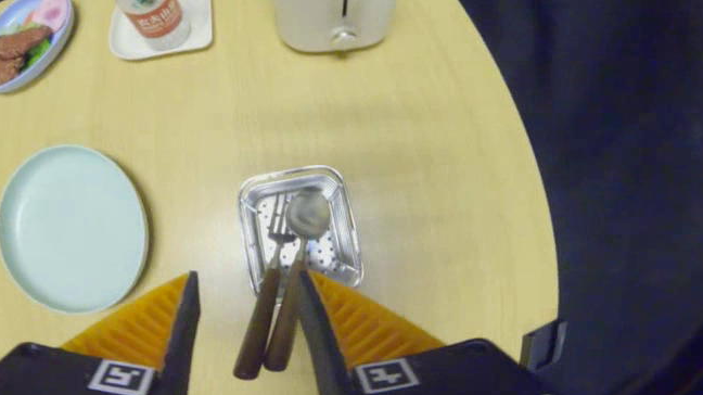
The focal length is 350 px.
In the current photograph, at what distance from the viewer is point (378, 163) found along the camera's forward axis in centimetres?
34.5

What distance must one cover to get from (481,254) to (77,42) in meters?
0.58

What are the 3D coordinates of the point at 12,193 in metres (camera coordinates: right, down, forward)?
(-0.371, 0.021, 0.257)

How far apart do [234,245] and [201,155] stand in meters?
0.11

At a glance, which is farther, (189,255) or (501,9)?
(501,9)

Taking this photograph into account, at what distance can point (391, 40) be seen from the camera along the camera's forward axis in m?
0.37

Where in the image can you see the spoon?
[308,212]

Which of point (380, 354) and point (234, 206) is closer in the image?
point (380, 354)

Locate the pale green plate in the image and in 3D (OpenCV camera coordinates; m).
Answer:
[72,241], at (-0.285, 0.072, 0.284)

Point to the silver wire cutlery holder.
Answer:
[348, 250]

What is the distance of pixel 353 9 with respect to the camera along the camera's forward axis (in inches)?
10.72

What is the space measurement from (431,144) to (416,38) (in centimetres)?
15.1

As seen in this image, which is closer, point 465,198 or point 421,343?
point 421,343

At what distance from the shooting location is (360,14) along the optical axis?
283 millimetres

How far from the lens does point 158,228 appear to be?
307 mm

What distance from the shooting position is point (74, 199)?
289 mm

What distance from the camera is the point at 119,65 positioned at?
32.3 centimetres

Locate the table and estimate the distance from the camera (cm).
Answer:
(435, 143), 35.6 cm

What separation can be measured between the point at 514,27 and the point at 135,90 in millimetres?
832

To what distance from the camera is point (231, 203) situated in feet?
1.06

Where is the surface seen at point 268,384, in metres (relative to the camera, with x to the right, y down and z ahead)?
(-0.061, 0.219, 0.295)
